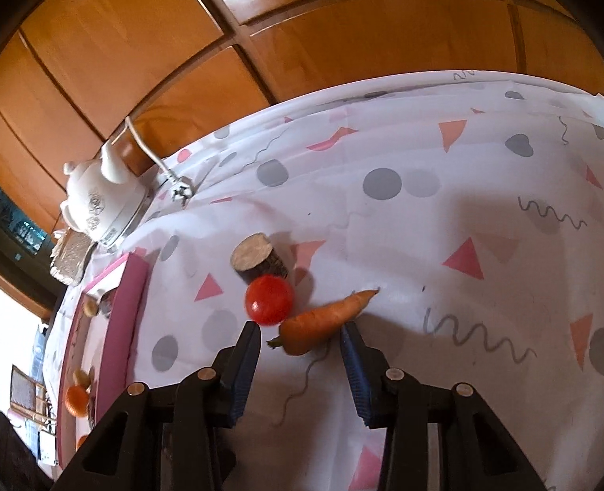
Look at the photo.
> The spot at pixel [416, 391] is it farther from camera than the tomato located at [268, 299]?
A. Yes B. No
B.
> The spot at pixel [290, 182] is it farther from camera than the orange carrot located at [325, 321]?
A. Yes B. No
A.
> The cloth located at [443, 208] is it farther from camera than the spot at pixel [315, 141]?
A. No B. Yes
A.
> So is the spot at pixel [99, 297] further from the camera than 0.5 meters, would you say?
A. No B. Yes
A.
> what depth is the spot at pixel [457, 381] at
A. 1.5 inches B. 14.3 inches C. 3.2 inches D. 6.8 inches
C.
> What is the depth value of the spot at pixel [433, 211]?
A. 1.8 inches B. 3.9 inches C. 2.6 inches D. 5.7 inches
D.
